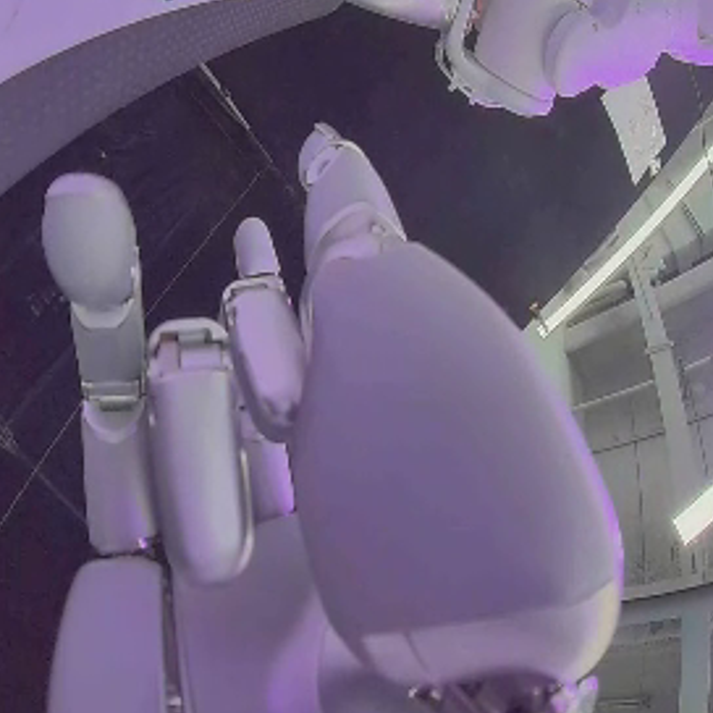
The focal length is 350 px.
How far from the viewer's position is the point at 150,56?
0.250m

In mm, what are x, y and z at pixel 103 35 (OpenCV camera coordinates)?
(-191, -184, 175)

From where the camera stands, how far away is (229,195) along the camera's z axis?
82.2 centimetres

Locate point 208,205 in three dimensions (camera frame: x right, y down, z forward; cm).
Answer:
(-36.7, -29.0, 78.9)

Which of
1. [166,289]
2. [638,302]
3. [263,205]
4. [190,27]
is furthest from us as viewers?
[638,302]

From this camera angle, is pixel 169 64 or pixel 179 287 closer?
pixel 169 64

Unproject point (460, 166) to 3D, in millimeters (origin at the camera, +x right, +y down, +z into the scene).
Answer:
(318, -456, 977)

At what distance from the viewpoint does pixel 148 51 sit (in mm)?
240

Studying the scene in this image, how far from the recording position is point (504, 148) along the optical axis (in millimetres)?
944

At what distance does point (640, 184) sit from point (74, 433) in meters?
1.742

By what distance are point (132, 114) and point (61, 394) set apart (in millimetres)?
516

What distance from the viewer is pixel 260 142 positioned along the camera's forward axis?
0.905 meters

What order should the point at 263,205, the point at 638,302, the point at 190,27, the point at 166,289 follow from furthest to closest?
the point at 638,302 > the point at 263,205 > the point at 166,289 > the point at 190,27

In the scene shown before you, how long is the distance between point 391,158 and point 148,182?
67.3cm

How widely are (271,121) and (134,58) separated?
749 millimetres

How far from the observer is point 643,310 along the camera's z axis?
211.7 cm

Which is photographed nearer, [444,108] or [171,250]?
[171,250]

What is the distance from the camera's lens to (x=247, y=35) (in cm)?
39.6

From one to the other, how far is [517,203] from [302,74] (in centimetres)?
73.9

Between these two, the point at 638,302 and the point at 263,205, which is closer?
the point at 263,205

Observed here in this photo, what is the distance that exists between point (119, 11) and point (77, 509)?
2.279 ft

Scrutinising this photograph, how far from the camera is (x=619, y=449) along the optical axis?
2411mm

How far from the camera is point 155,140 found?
0.677 meters
